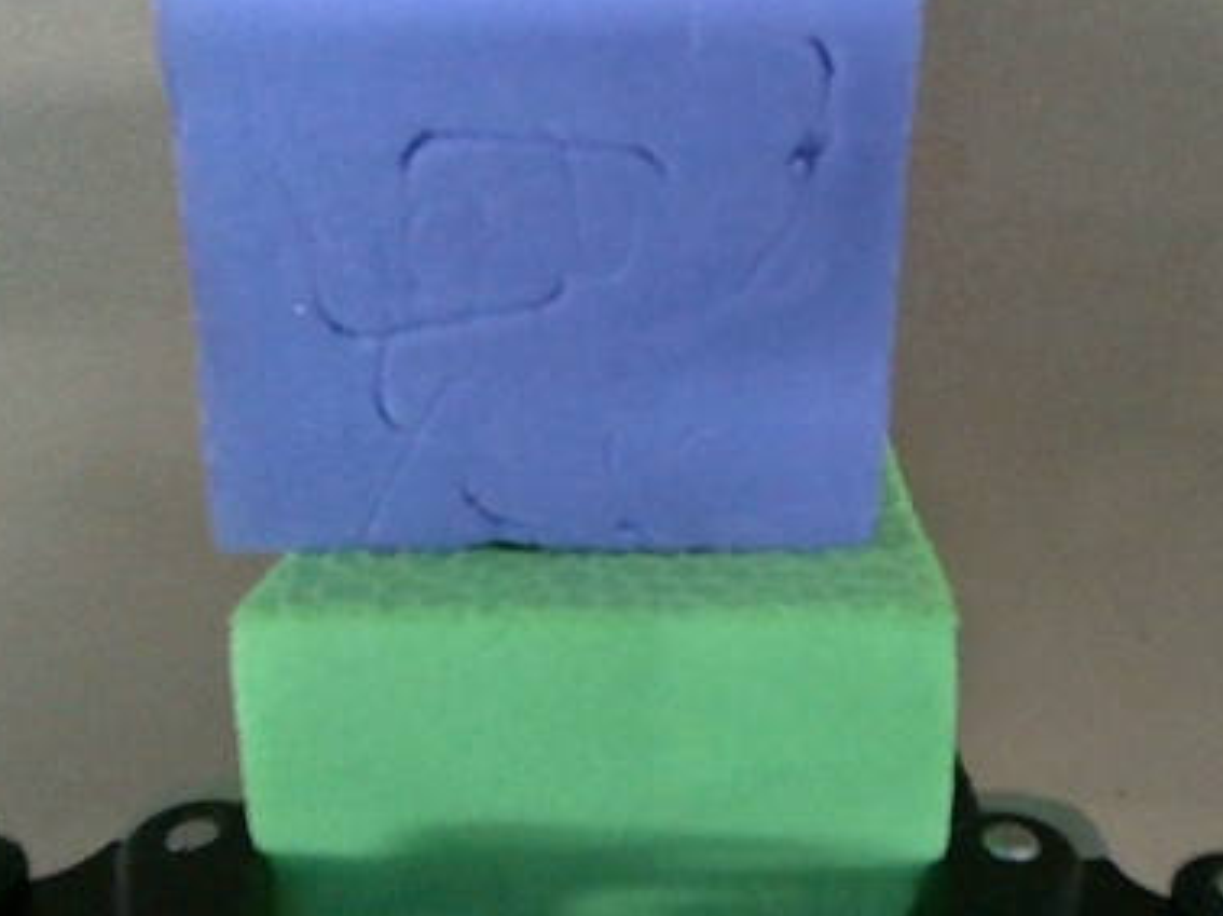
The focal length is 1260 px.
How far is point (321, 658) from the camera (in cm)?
10.2
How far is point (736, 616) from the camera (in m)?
0.102
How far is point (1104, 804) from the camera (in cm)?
19.1
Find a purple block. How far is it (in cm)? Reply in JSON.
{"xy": [545, 153], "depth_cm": 9.8}
